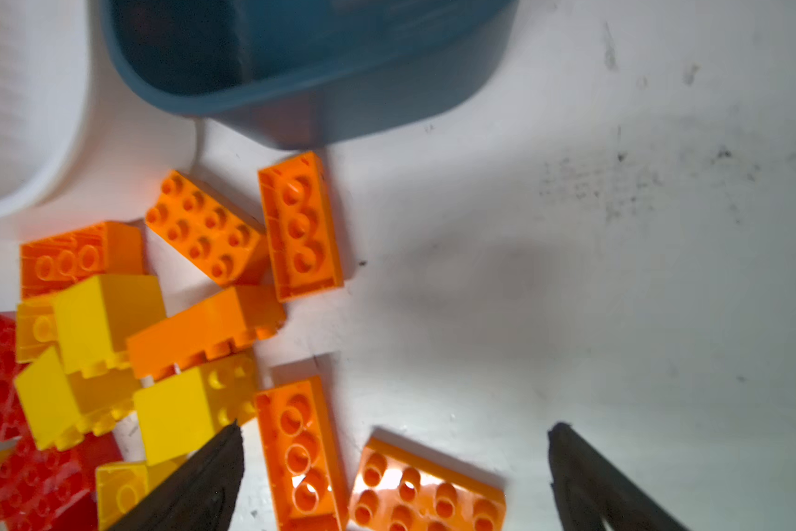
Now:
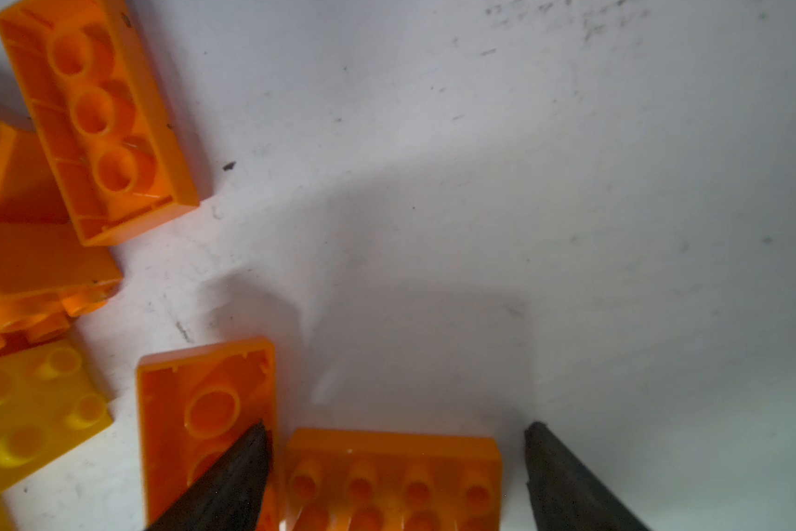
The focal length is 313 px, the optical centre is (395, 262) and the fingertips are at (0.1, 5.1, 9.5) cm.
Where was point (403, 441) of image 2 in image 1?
[440, 470]
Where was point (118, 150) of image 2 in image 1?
[305, 249]
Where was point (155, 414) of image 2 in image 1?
[287, 411]
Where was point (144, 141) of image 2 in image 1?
[320, 245]
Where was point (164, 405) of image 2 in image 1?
[294, 405]
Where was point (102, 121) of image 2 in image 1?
[301, 232]
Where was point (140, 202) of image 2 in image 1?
[310, 279]
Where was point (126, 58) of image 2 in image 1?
[321, 197]
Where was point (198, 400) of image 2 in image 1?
[314, 407]
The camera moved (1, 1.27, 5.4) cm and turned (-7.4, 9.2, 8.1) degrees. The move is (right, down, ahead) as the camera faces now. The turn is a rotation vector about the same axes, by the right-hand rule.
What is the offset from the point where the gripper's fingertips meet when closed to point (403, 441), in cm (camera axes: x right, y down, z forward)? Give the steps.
In image 1: (440, 470)
Lens distortion: small, but non-square pixels can throw off triangulation
Depth ≈ 9.7 cm
Right of the camera ≈ 0.2 cm
Down from the camera ≈ 5.2 cm
From the fingertips = (right, down, depth) − fingertips = (0.2, 5.2, 9.7) − (0.1, 5.1, 9.5) = (0.1, 0.1, 0.2) cm
Between the fingers? yes
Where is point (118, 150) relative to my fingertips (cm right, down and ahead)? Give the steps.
In image 1: (305, 249)
Lens distortion: small
With the camera's turn undone = (305, 249) rotated by (7.4, -9.2, -8.1) degrees = (242, 224)
Parallax in x = 242 − 118 = 124 px
Pixels from centre = 242 − 395 = -153 px
Depth = (focal length × move right − pixels from centre × move ahead) ÷ parallax = (313 × 1 − (-153) × 5.4) ÷ 124 = (313 − (-826.2)) ÷ 124 = 1139.2 ÷ 124 = 9.2 cm
Right of the camera ≈ -8.2 cm
Down from the camera ≈ -3.0 cm
From the fingertips = (right, down, depth) − fingertips = (-8.2, -3.0, 9.2) − (0.1, 5.1, 9.5) = (-8.3, -8.1, -0.3) cm
Between the fingers? no
